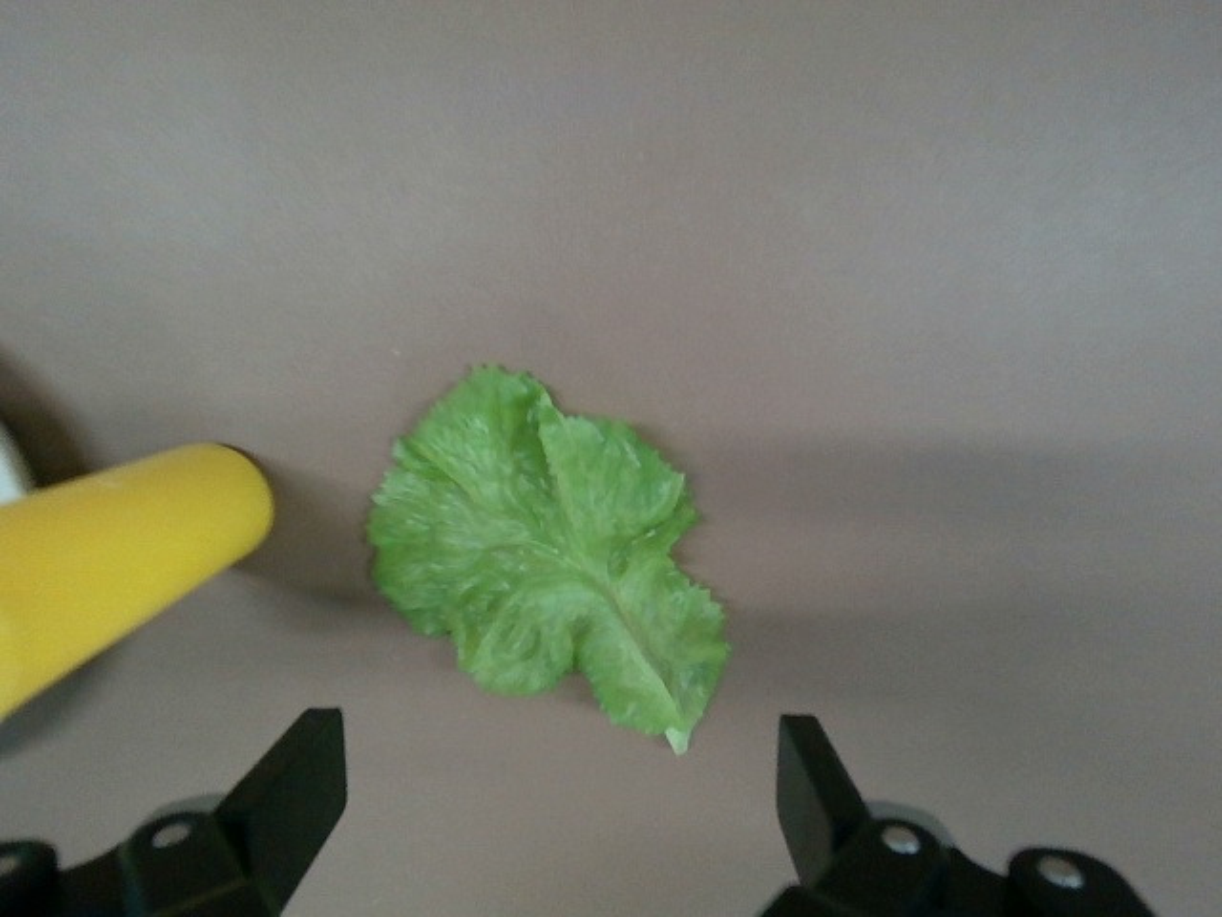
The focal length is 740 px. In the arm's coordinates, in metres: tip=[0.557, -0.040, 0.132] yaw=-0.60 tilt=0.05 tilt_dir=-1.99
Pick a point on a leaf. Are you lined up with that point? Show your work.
Leaf: at (527, 524)
Where the gripper would land: (580, 567)
Error right in the image: about -0.019 m
Error up in the image: about 0.017 m
Image right, in the arm's axes = (cos(yaw), sin(yaw)) = (cos(-0.60), sin(-0.60)) = (0.825, -0.565)
Image up, in the arm's axes = (-sin(yaw), cos(yaw)) = (0.565, 0.825)
Move = error right * image right + error up * image up = -0.019 * (0.825, -0.565) + 0.017 * (0.565, 0.825) = (-0.006, 0.025) m
Goal = tip + move = (0.557, -0.040) + (-0.006, 0.025) = (0.551, -0.015) m
Distance to move = sqrt((-0.006)^2 + 0.025^2) = 0.026 m
Lined up (within 0.02 m)? 0.026 >= 0.02, so no
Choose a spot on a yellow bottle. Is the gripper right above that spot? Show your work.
Yellow bottle: at (107, 545)
Where the gripper would land: (580, 567)
Error right in the image: about -0.121 m
Error up in the image: about 0.035 m
Image right, in the arm's axes = (cos(yaw), sin(yaw)) = (cos(-0.60), sin(-0.60)) = (0.825, -0.565)
Image up, in the arm's axes = (-sin(yaw), cos(yaw)) = (0.565, 0.825)
Move = error right * image right + error up * image up = -0.121 * (0.825, -0.565) + 0.035 * (0.565, 0.825) = (-0.080, 0.097) m
Goal = tip + move = (0.557, -0.040) + (-0.080, 0.097) = (0.477, 0.057) m
Distance to move = sqrt((-0.080)^2 + 0.097^2) = 0.126 m
Lined up (within 0.02 m)? 0.126 >= 0.02, so no
